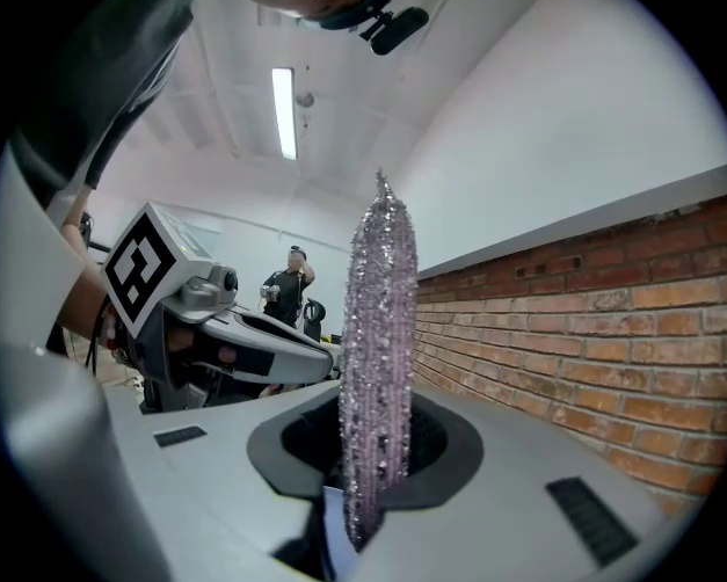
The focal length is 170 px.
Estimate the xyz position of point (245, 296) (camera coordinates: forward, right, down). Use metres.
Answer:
(2.364, -1.770, 0.074)

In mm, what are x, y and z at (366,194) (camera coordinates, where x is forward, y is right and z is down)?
(2909, 53, -1728)

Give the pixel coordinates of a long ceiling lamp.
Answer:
[284, 114]

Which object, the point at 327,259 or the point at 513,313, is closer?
the point at 513,313

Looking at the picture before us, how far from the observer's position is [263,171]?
8.334 feet

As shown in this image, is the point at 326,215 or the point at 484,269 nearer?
the point at 484,269

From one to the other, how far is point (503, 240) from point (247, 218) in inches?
125.62

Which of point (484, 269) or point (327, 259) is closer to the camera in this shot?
point (484, 269)

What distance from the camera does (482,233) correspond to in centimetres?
57.0

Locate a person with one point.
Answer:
(289, 284)

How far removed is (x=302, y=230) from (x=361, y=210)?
106.0 centimetres

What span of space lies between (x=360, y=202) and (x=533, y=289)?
3006 millimetres

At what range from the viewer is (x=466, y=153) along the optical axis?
30.82 inches

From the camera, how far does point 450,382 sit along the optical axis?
66.0 cm

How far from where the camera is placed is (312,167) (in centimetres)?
254.0

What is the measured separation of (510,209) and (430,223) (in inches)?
23.64

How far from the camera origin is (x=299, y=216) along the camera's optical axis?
105.70 inches

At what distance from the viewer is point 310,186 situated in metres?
2.742

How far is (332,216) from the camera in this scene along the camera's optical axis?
280.6 cm
